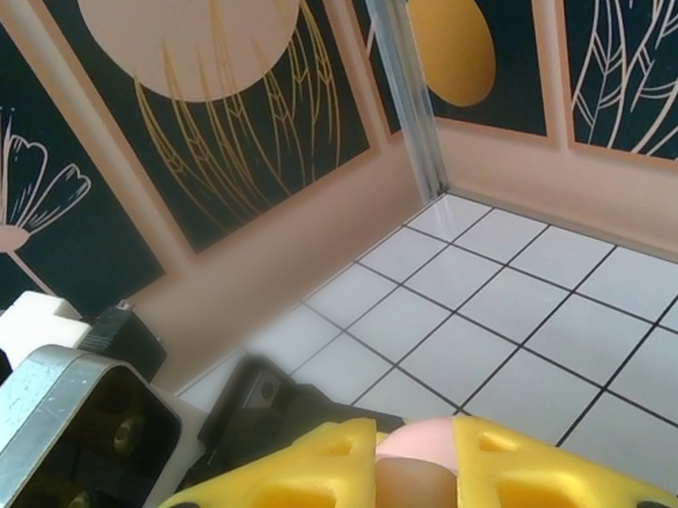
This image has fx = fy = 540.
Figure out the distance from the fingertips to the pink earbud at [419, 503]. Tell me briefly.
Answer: 0.9 centimetres from the fingertips.
